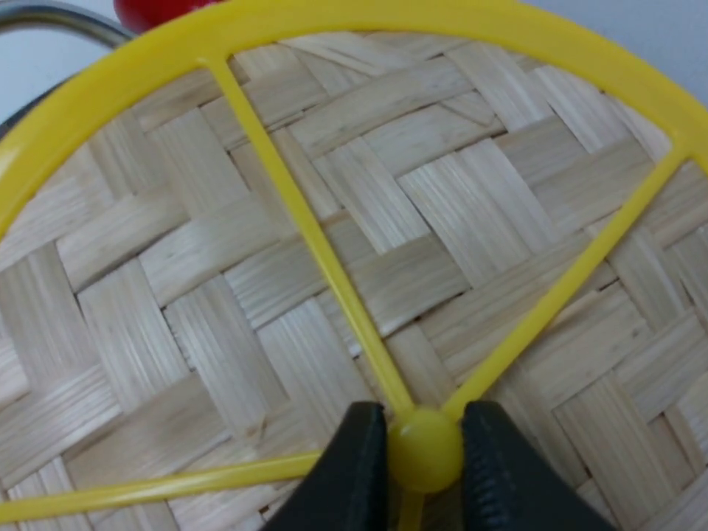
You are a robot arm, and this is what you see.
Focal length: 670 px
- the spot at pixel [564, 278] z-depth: 108 millimeters
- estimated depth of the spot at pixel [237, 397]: 100 millimeters
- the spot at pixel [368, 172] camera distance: 114 millimeters
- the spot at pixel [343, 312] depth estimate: 104 millimeters
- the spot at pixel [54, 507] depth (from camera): 98 millimeters
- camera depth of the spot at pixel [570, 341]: 105 millimeters
